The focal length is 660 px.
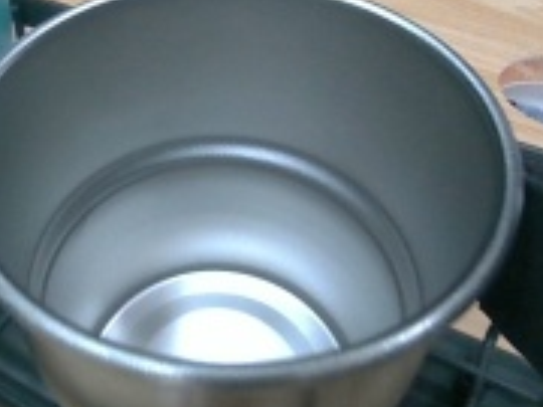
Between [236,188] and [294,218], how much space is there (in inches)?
0.57

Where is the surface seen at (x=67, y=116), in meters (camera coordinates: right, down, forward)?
(-0.034, -0.014, 0.105)

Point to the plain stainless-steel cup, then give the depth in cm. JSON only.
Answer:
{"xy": [236, 239], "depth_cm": 14.0}

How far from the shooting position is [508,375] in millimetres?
173

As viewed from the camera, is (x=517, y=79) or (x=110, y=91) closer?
(x=110, y=91)

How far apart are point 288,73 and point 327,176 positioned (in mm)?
23

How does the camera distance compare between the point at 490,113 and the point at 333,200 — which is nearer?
the point at 490,113

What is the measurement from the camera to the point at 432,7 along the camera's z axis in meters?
0.347

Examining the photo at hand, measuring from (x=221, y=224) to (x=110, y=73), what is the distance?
0.132 ft

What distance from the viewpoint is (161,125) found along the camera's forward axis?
132 mm

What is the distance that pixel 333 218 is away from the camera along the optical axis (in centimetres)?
13.1

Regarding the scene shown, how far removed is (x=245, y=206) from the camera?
0.138 m

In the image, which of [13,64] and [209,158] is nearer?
[13,64]

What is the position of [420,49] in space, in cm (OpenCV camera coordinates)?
(2.1, -2.2, 9.9)

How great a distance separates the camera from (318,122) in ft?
0.436

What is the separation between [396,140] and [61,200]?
5.8 centimetres

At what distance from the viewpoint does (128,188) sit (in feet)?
0.441

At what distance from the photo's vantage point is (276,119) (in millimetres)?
135
